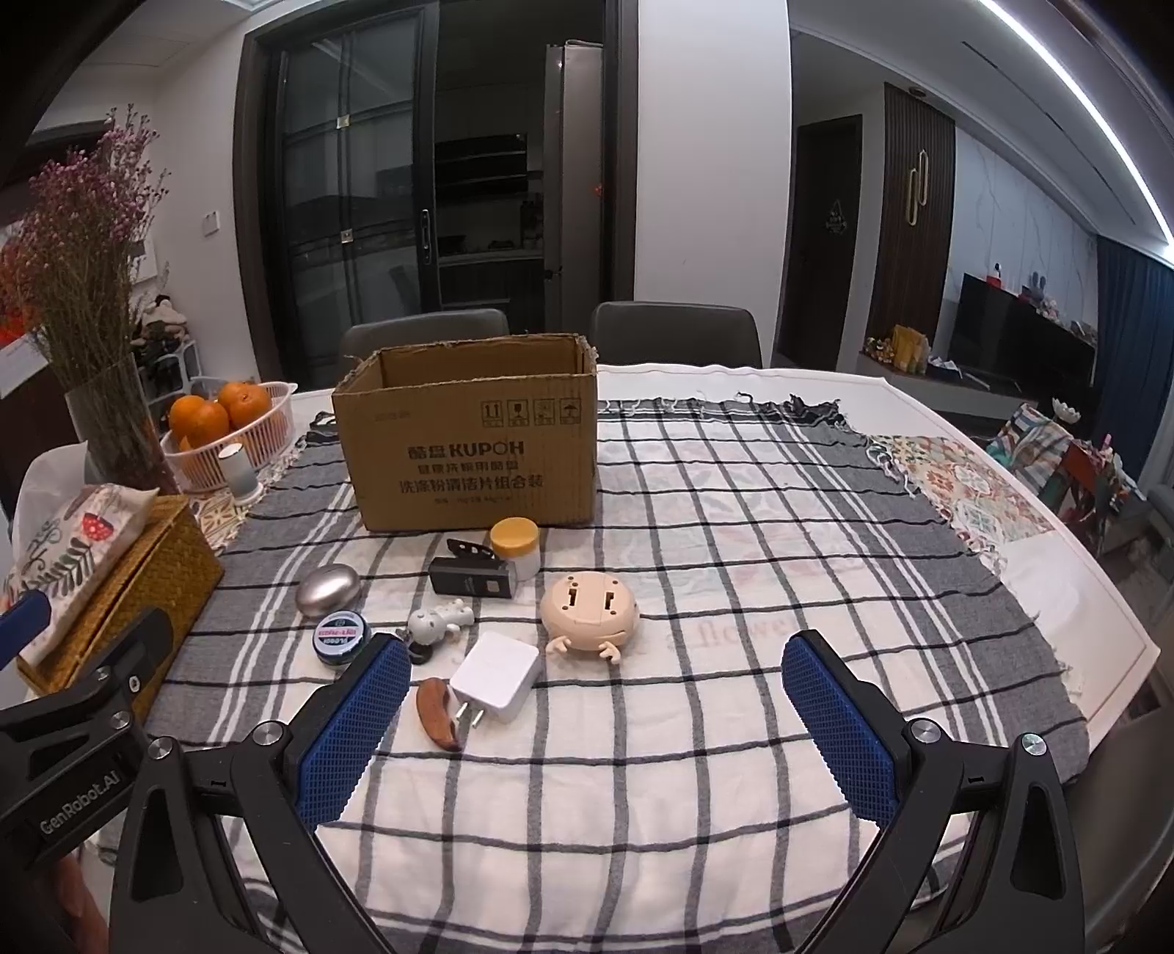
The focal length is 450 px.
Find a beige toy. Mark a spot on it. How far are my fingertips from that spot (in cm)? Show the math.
Where the fingertips would meet: pixel (597, 630), depth ≈ 12.9 cm
Beige toy: pixel (588, 606), depth ≈ 30.5 cm
Ahead = object depth − fingertip depth = 30.5 − 12.9 = 17.6 cm
Right of the fingertips ≈ -0.5 cm
Down from the fingertips ≈ 3.3 cm
Distance = √(ahead² + right² + down²) = √(17.6² + (-0.5)² + 3.3²) = 17.9 cm
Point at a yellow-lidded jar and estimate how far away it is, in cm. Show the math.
Pixel: (515, 543)
Edges: (505, 518), (534, 577)
Apparent size = √((534 − 505)² + (577 − 518)²) = 66 px
True size ≈ 5.5 cm
Distance from the camera = focal length × true size ÷ apparent size = 450 × 5.5 ÷ 66 = 37.5 cm
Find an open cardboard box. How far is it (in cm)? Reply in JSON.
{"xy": [477, 448], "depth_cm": 37.0}
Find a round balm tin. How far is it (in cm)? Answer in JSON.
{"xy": [340, 634], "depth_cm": 29.3}
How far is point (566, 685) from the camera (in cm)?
29.1
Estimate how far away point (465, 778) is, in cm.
23.0
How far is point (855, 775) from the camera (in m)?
0.06
